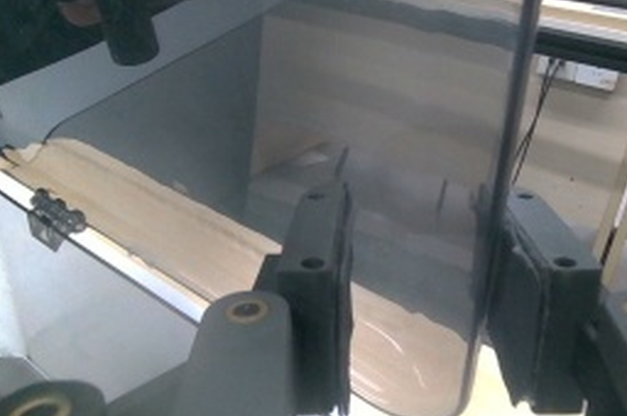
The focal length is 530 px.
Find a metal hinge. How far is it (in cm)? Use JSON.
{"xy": [57, 221], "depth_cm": 19.5}
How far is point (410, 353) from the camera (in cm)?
12.0
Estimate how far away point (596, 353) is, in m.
0.072
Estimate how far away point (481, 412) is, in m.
0.283
